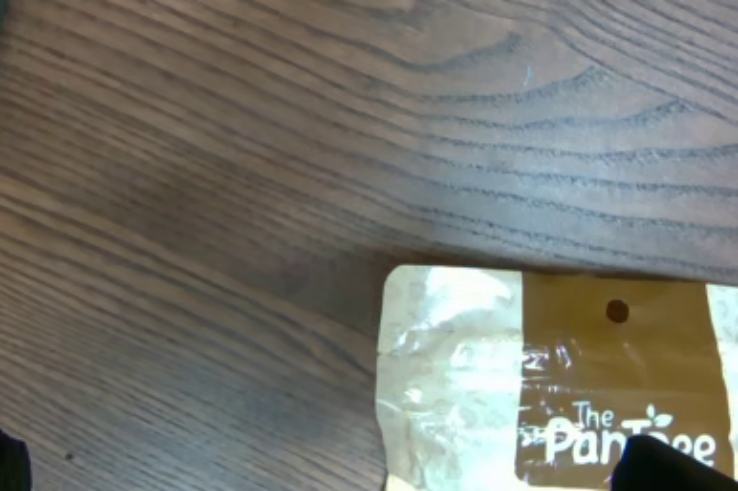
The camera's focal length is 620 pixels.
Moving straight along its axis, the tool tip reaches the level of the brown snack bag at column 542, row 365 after 8.2 centimetres.
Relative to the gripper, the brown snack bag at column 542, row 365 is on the right.
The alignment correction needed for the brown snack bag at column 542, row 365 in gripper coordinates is 7.1 centimetres right and 4.4 centimetres down.
